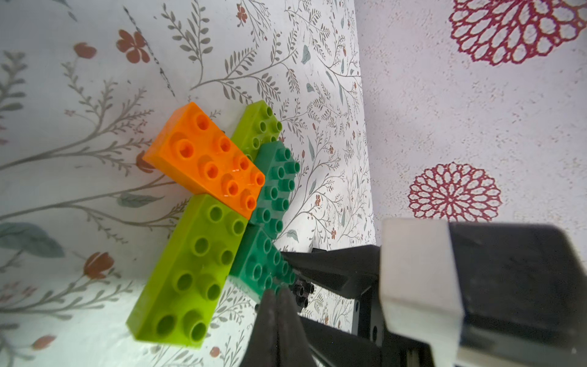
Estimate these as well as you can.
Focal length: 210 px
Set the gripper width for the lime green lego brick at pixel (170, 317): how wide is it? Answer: 3 centimeters.
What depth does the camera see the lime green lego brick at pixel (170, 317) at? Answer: 10 centimeters.
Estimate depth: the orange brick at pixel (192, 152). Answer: 10 centimeters.
